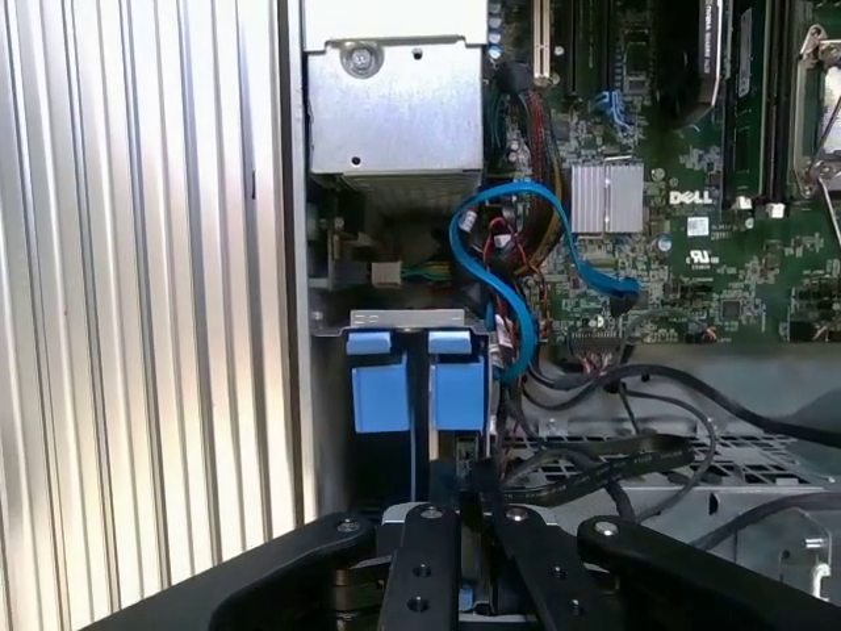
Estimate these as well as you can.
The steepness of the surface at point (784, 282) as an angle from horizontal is 1°.
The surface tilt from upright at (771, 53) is 64°.
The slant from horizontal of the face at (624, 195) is 3°.
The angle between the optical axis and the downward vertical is 4°.
